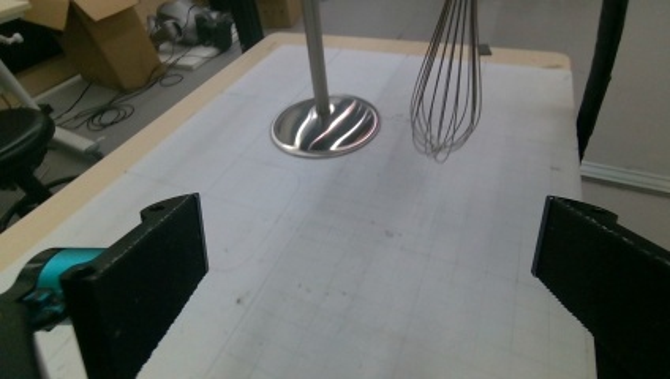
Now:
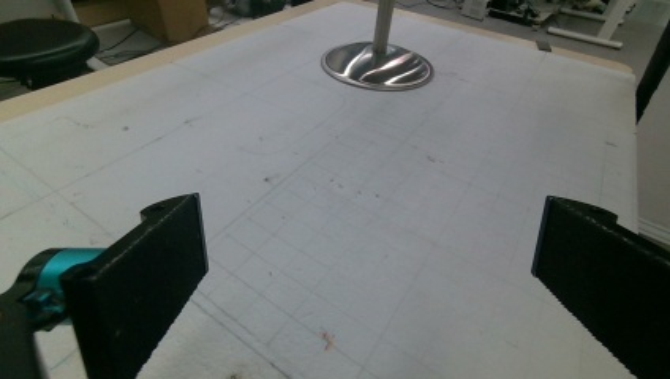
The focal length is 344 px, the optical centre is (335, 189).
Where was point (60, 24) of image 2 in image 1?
[11, 113]
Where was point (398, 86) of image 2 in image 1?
[348, 147]
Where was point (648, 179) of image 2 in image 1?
[618, 125]
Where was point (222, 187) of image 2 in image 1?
[198, 321]
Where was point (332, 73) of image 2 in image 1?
[283, 147]
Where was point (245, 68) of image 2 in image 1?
[198, 161]
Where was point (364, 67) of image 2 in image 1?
[312, 133]
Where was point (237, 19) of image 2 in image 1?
[188, 51]
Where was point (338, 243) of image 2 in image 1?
[315, 362]
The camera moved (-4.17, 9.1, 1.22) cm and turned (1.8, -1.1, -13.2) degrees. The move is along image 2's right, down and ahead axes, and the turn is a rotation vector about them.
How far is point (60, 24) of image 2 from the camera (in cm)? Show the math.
Same point in image 1: (11, 113)
Lens distortion: small
With the camera's turn undone = (11, 113) rotated by (-1.8, 1.1, 13.2) degrees = (50, 56)
Parallax in y = 56 - 24 = 32 px
Pixels from centre = 56 - 189 = -133 px
Depth = (focal length × move down - pixels from centre × move ahead) / parallax = (344 × 9.1 - (-133) × 1.22) / 32 = (3130.4 - (-162.26)) / 32 = 3292.66 / 32 = 102.9 cm
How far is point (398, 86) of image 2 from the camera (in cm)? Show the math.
Same point in image 1: (348, 147)
Lens distortion: small
With the camera's turn undone = (348, 147) rotated by (-1.8, 1.1, 13.2) degrees = (363, 163)
Parallax in y = 163 - 86 = 77 px
Pixels from centre = 163 - 189 = -26 px
Depth = (focal length × move down - pixels from centre × move ahead) / parallax = (344 × 9.1 - (-26) × 1.22) / 77 = (3130.4 - (-31.72)) / 77 = 3162.12 / 77 = 41.1 cm
